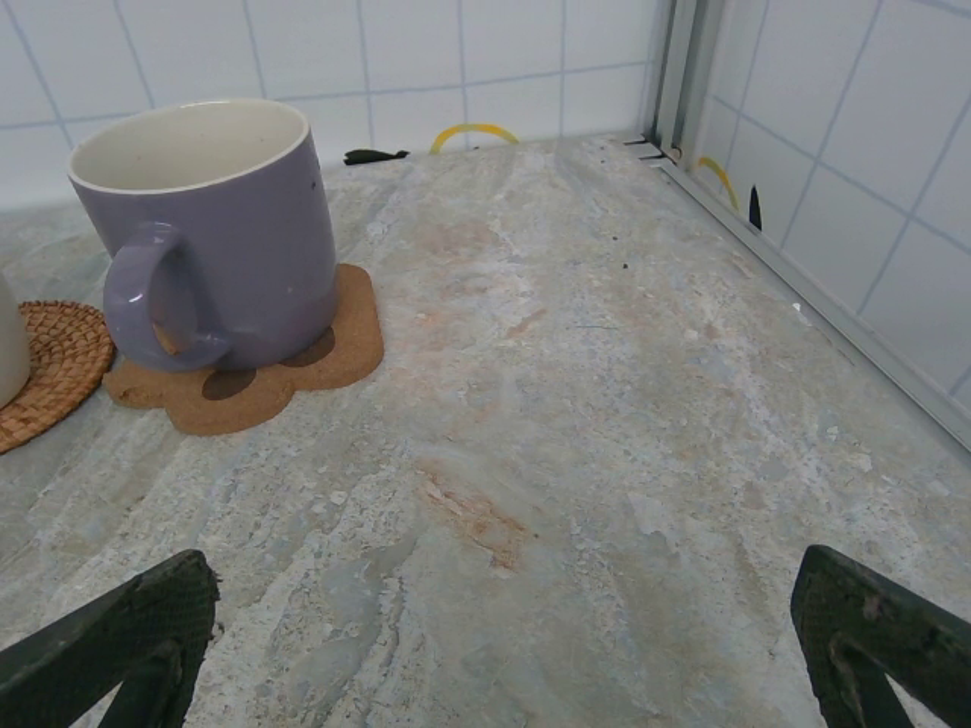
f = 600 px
(1) Answer down or up: on screen, which way is the flower-shaped cork coaster at pixel (207,401) from the purple cup?
Solution: down
(2) To land on the purple cup, should the woven coaster at pixel (72,349) move up or down on screen?
Solution: up
(3) Would a 0.2 meters gap between the fingers be too small for the purple cup? Yes or no?
Solution: no
